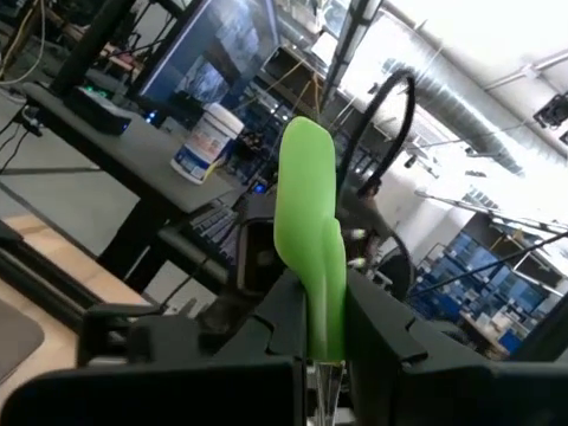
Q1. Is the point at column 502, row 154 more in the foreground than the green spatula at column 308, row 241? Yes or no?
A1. No

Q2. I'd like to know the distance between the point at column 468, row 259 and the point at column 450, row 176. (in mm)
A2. 1071

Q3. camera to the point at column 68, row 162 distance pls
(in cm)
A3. 327.4

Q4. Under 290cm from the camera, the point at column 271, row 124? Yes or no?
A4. No

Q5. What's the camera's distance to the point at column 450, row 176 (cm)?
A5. 472.2

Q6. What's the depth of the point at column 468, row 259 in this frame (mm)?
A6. 4794

